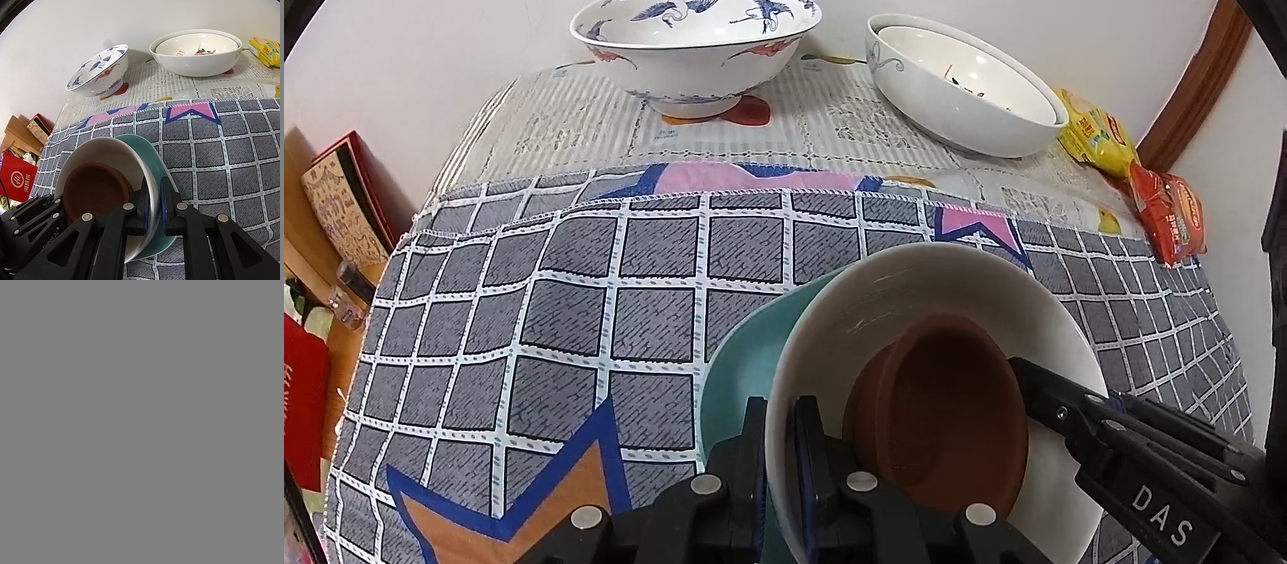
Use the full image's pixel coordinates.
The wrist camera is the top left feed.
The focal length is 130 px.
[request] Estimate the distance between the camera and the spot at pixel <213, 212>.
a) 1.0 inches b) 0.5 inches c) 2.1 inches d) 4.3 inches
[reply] d)
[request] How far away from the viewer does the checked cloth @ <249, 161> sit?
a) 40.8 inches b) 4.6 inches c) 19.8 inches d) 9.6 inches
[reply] b)
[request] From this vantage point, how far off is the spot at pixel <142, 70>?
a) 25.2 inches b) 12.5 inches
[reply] b)
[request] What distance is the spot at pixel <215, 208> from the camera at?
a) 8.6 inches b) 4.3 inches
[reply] b)
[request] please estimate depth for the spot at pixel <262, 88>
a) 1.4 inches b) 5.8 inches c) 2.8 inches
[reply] b)
